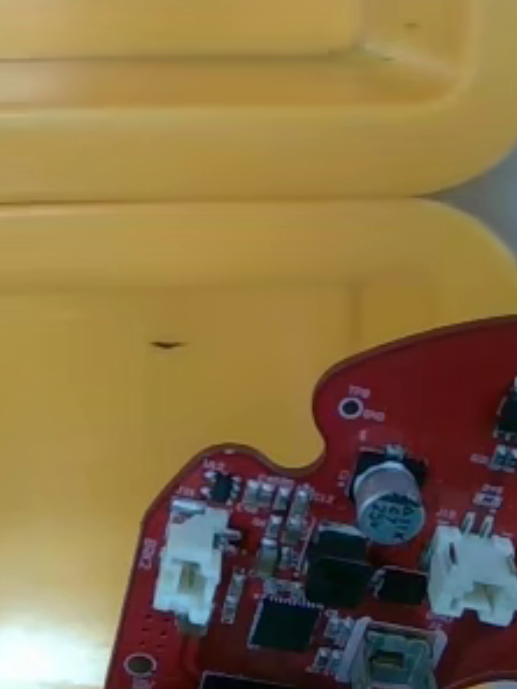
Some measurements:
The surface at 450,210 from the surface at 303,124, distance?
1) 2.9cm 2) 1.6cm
1)
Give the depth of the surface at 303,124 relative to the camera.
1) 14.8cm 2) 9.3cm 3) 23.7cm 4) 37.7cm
1)
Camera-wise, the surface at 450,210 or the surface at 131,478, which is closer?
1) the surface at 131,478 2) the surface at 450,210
2)
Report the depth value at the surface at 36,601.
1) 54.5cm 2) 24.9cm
2)
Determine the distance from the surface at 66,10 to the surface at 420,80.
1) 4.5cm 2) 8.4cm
2)
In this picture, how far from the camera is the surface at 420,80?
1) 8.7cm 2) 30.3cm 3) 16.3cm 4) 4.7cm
3)
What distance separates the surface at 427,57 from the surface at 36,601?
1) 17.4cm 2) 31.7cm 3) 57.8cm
1)
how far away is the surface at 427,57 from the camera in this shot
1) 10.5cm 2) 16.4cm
2)
